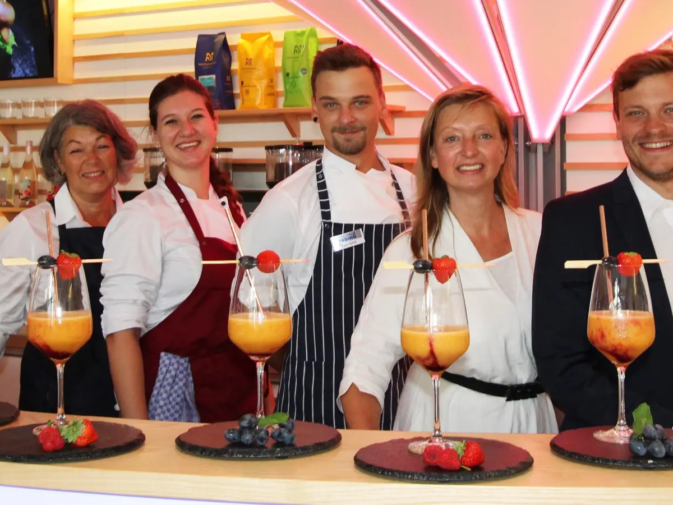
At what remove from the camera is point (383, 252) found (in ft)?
9.18

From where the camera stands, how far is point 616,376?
7.25ft

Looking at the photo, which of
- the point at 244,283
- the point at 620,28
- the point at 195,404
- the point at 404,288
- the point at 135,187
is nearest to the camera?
the point at 620,28

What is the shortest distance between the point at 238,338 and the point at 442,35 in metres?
0.73

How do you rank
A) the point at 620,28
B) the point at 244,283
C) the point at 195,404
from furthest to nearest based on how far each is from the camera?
the point at 195,404 → the point at 244,283 → the point at 620,28

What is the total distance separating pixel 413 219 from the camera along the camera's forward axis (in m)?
2.58

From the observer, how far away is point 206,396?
2.94 metres

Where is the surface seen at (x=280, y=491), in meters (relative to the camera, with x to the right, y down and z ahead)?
(-0.09, 0.39, 1.52)

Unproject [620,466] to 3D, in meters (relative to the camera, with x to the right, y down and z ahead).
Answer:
(0.47, 0.36, 1.53)

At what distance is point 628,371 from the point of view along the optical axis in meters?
2.16

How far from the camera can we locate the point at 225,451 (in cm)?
166

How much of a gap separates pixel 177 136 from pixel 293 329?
774 mm

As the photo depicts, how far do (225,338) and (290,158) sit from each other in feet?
6.90

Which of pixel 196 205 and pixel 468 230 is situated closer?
pixel 468 230

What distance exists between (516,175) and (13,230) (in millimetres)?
1692

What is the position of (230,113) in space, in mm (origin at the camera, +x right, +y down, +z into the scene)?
(-608, -803, 5390)

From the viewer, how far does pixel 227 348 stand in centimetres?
300

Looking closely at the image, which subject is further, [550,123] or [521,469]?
[550,123]

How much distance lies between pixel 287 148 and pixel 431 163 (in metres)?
2.49

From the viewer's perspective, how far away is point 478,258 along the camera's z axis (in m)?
2.45

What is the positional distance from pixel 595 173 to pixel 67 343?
353cm

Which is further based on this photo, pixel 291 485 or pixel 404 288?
pixel 404 288

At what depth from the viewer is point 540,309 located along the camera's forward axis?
2188mm
